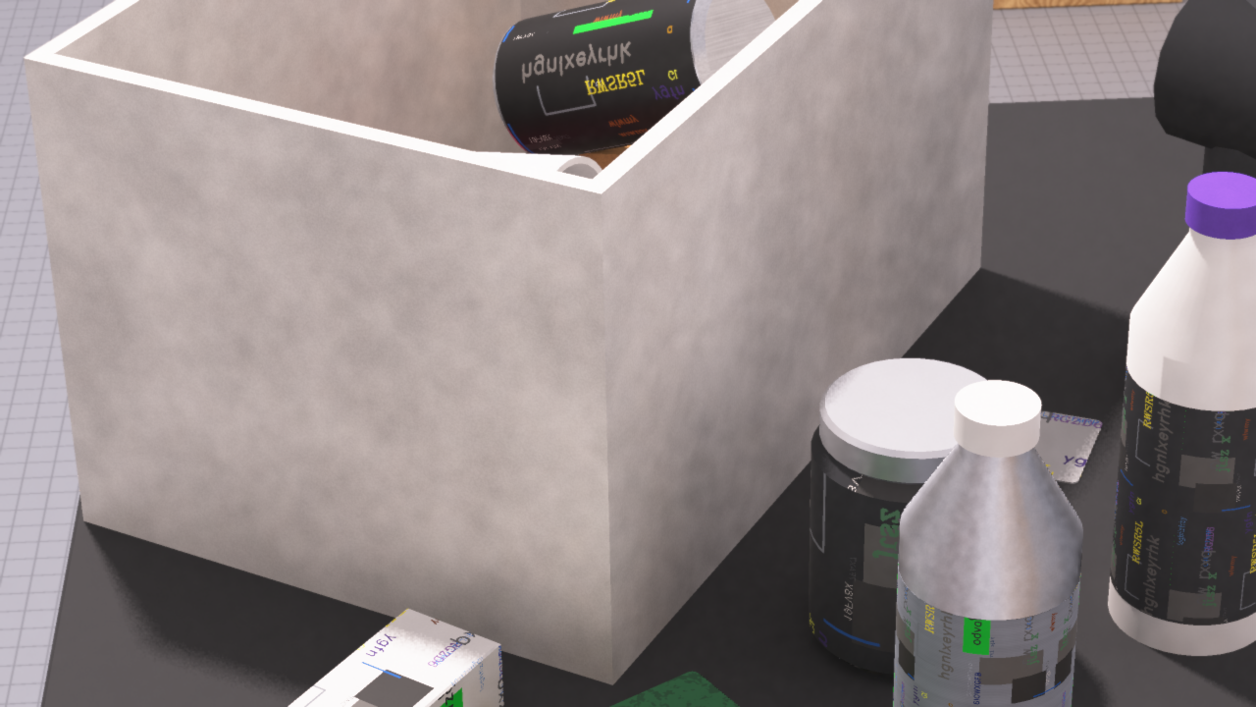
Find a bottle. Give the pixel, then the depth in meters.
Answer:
(1192, 437), 1.171 meters

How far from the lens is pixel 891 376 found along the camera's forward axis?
120.4 cm

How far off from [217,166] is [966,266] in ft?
1.438

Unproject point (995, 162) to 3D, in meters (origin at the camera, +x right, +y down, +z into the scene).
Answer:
(0.192, -0.100, 1.594)

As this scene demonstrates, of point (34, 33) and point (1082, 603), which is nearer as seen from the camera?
point (1082, 603)

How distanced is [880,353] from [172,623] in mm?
354

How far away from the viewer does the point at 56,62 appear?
120.2 cm

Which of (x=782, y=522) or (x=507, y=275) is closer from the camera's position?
(x=507, y=275)

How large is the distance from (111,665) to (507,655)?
0.524 ft

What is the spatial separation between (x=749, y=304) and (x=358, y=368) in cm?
16.5

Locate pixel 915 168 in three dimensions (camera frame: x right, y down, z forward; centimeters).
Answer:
(13.0, -8.4, 138.3)

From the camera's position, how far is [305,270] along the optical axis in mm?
1187

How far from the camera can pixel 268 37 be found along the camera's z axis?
134.6cm

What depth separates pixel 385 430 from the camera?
120.6 centimetres

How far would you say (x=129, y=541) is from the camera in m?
1.305

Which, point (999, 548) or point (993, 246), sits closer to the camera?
point (999, 548)

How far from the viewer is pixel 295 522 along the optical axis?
4.119 feet

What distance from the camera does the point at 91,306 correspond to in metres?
1.254
